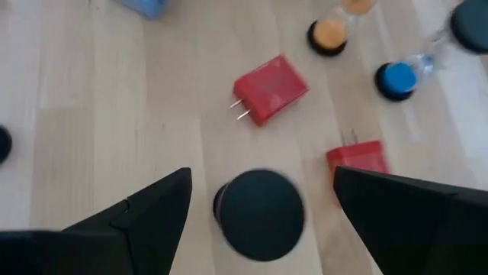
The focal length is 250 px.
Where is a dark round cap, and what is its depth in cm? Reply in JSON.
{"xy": [260, 215], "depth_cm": 12.7}
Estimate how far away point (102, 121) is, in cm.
22.4
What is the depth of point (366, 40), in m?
0.289
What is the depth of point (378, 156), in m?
0.225
